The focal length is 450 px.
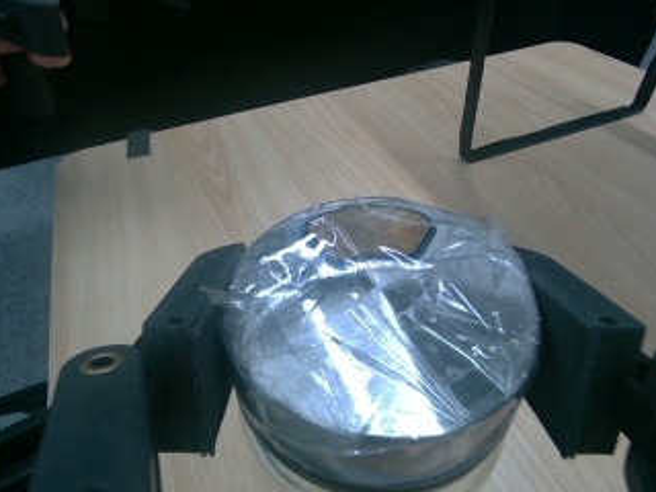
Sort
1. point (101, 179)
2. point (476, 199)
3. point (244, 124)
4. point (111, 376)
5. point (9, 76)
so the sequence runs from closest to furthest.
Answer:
point (111, 376) → point (9, 76) → point (476, 199) → point (101, 179) → point (244, 124)

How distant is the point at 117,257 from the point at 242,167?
154mm

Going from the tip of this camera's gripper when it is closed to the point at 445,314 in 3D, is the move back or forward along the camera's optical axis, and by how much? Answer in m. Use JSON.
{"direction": "back", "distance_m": 0.031}

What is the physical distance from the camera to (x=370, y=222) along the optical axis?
103 millimetres

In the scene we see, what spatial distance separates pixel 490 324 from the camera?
0.261 ft

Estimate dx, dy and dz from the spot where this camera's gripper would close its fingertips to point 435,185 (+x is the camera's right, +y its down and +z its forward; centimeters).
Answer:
(8.9, -6.2, 29.7)

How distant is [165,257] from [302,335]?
307mm

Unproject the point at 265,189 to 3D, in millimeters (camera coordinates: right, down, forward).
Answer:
(-59, -53, 423)

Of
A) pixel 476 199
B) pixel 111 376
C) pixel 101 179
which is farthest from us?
pixel 101 179

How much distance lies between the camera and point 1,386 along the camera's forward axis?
97.3cm

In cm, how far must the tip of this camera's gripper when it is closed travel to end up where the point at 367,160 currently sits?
35.0

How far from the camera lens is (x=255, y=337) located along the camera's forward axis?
80 millimetres

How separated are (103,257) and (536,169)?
39.0cm

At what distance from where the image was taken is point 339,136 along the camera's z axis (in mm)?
492

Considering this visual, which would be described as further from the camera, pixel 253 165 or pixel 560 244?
pixel 253 165

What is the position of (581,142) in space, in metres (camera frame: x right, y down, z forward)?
(0.256, -0.105, 0.449)

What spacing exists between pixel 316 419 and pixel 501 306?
39 millimetres

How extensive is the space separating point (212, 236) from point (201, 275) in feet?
0.961

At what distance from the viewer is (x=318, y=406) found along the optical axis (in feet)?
0.232

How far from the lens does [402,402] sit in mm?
70

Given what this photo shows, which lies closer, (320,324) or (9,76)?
(320,324)

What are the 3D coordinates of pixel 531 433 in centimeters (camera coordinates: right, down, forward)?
(10.6, 9.7, 23.0)

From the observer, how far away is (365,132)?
0.496 m

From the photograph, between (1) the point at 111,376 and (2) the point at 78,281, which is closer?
(1) the point at 111,376

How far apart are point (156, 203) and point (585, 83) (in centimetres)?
53.0

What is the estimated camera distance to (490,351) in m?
0.076

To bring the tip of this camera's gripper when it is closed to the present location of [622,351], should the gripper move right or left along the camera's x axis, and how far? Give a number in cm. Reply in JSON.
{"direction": "right", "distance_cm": 3.8}
